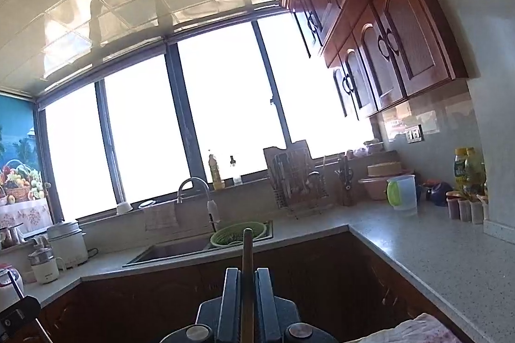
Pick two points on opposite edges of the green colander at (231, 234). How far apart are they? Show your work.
Real span: about 30.7 cm
Opposite edges: (210, 239), (266, 227)
Apparent span = sqrt((266 - 210)^2 + (239 - 227)^2) = 57 px
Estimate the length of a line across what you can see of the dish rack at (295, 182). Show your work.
Real span: about 27.6 cm
Opposite edges: (269, 181), (317, 171)
Apparent span = sqrt((317 - 269)^2 + (181 - 171)^2) = 49 px
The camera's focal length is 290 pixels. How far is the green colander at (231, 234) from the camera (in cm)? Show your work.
Depth = focal length * real span / apparent span = 290 * 30.7 / 57 = 156.2 cm
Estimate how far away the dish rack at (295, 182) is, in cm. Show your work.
Depth = focal length * real span / apparent span = 290 * 27.6 / 49 = 163.3 cm
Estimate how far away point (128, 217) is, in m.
1.905
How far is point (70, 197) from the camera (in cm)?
212.4
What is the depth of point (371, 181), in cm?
148.8
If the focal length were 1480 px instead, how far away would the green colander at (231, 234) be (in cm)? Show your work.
Depth = focal length * real span / apparent span = 1480 * 30.7 / 57 = 797.1 cm
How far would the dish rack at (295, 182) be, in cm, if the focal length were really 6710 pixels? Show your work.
Depth = focal length * real span / apparent span = 6710 * 27.6 / 49 = 3779.5 cm
